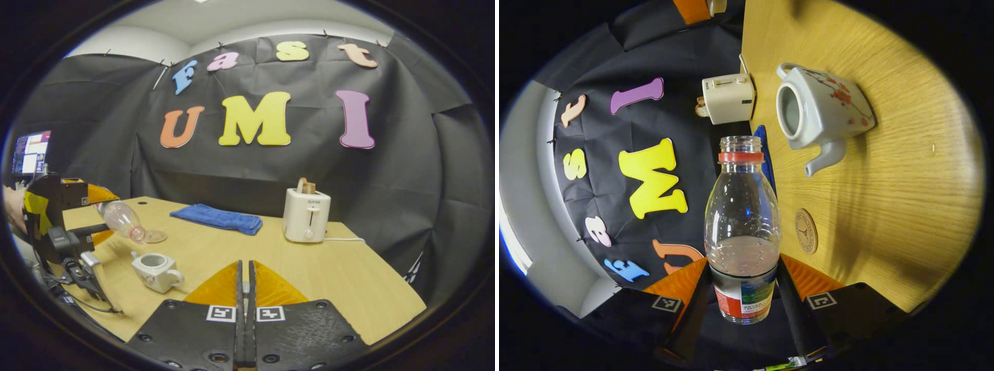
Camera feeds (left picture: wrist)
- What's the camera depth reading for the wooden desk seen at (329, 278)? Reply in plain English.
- That's 25.2 cm.
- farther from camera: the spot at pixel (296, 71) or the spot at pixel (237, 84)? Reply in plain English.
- That would be the spot at pixel (237, 84).
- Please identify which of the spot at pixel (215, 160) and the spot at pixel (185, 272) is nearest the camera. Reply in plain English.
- That's the spot at pixel (185, 272).
